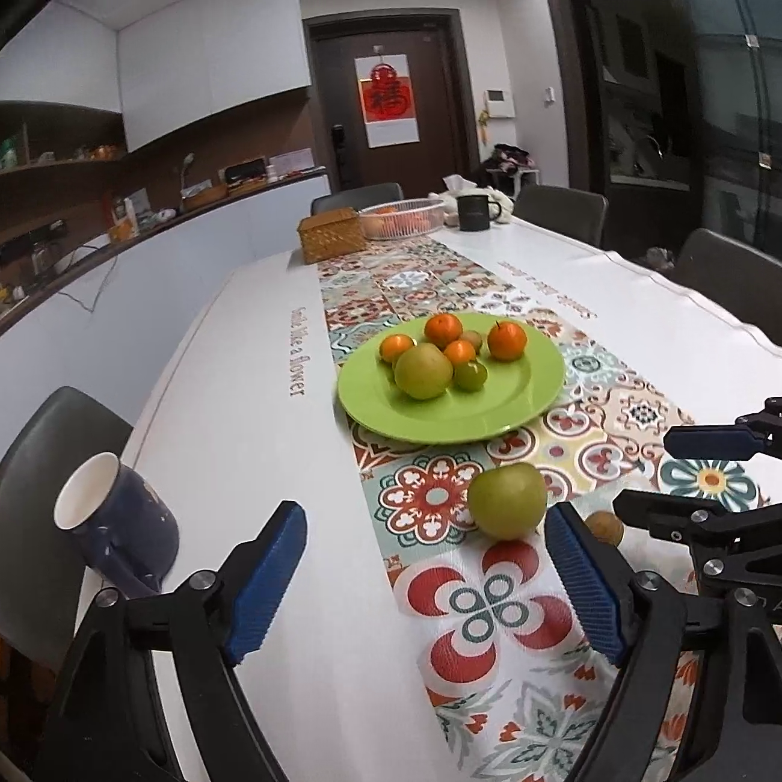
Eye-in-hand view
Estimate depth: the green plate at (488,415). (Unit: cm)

29.5 cm

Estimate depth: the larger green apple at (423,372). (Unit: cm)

31.1 cm

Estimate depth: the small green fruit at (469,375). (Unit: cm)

32.8 cm

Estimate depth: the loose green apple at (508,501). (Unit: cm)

19.9 cm

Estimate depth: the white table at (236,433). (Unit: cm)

34.3 cm

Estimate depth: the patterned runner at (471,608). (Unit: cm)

19.0 cm

